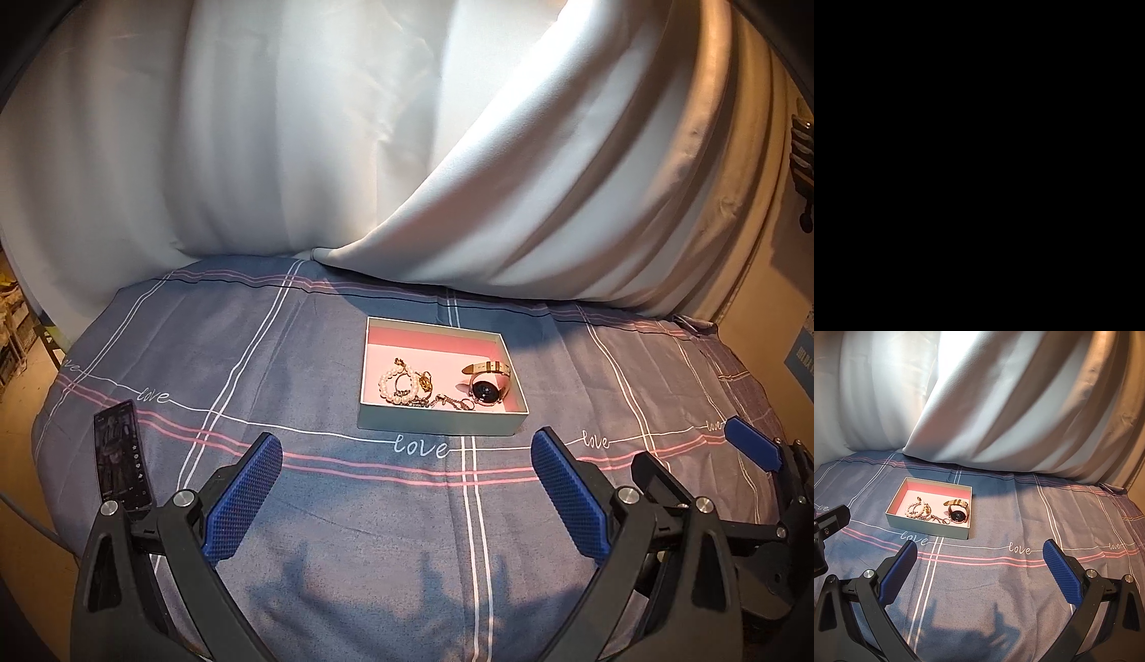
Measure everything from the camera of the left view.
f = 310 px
<question>From this vantage point, how far off is the watch at (x=486, y=389)?</question>
<answer>42.1 centimeters</answer>
<question>Using depth, how far is the point at (x=402, y=234) from the watch at (x=486, y=389)?</question>
<answer>24.0 centimeters</answer>
<question>Okay, how far behind the point at (x=561, y=504) does the point at (x=402, y=234) sit?</question>
<answer>31.9 centimeters</answer>
<question>Report the depth value at the point at (x=361, y=245).</question>
<answer>44.0 centimeters</answer>
<question>Say the depth of the point at (x=375, y=100).</question>
<answer>36.5 centimeters</answer>
<question>Which sits further from the lens, the point at (x=234, y=542) or the point at (x=169, y=358)?</question>
<answer>the point at (x=169, y=358)</answer>
